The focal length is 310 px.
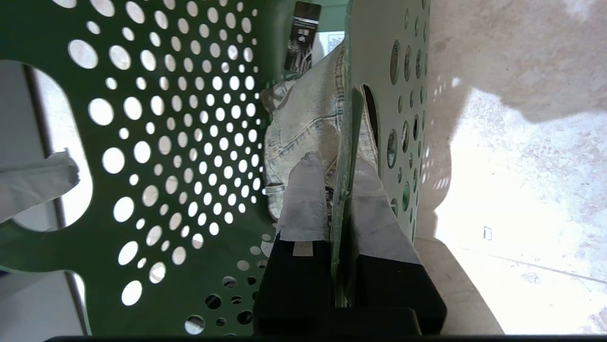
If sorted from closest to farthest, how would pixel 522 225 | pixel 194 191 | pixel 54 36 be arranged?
pixel 54 36 → pixel 194 191 → pixel 522 225

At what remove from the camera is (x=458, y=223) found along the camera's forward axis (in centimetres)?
44.7

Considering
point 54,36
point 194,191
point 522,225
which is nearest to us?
point 54,36

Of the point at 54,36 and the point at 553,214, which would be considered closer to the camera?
the point at 54,36

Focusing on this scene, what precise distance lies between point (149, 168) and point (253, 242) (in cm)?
15.5

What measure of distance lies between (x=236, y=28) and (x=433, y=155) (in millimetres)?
308

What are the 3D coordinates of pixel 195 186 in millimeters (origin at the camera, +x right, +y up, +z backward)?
(-104, -13, -296)

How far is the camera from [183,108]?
0.898 feet

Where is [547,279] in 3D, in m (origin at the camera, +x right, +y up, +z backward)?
(0.337, -0.147, -0.419)

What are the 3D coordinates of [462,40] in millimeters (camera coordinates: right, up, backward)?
(206, 169, -392)

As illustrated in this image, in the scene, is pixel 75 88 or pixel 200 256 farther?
pixel 200 256

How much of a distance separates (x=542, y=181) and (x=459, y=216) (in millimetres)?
110

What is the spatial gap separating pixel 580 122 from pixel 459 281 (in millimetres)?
265

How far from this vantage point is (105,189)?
214 mm

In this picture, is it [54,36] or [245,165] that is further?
[245,165]

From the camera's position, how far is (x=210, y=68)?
0.303 metres

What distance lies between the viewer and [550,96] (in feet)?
1.217

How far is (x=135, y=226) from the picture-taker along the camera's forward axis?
0.242m

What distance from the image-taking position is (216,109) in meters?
0.313

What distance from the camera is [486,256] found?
442 mm

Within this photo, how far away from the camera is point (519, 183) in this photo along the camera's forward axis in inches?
15.95

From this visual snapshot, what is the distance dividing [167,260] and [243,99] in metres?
0.186
